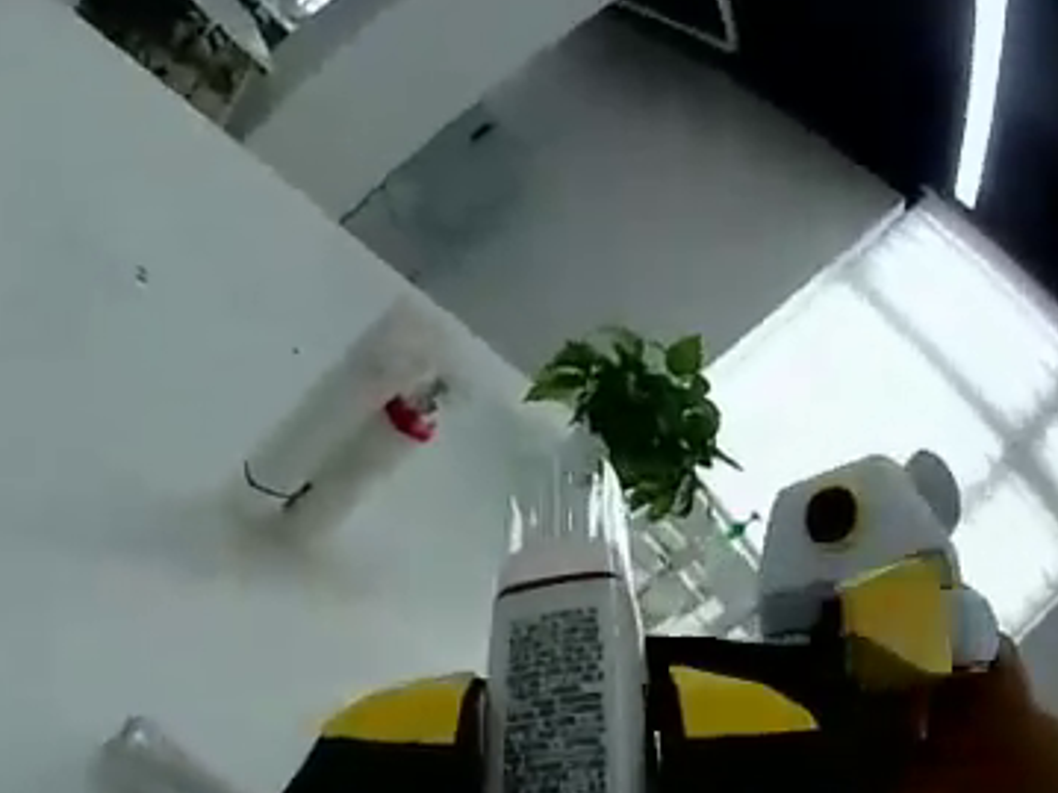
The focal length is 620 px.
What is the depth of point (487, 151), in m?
3.392
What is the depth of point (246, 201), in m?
0.764
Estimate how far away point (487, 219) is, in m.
3.248
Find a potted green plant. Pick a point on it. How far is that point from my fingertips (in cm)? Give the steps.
Where the fingertips would meet: pixel (542, 633), depth ≈ 12.4 cm
Potted green plant: pixel (635, 390), depth ≈ 105.8 cm
Forward = object depth − fingertip depth = 105.8 − 12.4 = 93.4 cm
Right of the fingertips ≈ 14.0 cm
Down from the fingertips ≈ -5.4 cm
Straight-line distance = √(forward² + right² + down²) = √(93.4² + 14.0² + (-5.4)²) = 94.6 cm
